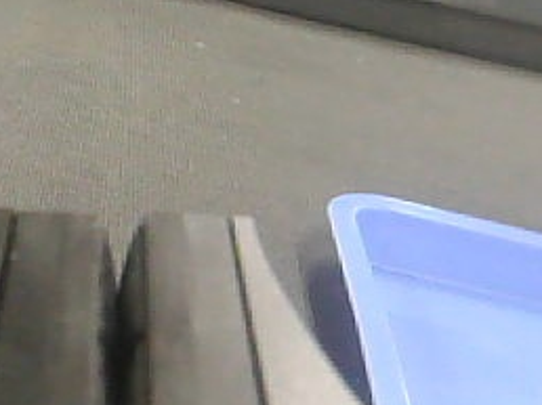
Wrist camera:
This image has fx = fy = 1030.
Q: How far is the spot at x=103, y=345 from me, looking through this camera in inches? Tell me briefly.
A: It's 3.6 inches away.
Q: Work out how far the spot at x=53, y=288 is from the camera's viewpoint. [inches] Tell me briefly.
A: 3.8 inches, roughly.
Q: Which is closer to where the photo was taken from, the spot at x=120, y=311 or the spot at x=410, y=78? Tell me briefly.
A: The spot at x=120, y=311.
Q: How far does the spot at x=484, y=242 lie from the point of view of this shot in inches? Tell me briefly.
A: It's 21.9 inches away.
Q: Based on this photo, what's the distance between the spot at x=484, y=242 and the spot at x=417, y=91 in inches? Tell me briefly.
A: The distance is about 12.8 inches.
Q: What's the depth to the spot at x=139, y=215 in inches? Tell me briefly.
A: It's about 21.1 inches away.
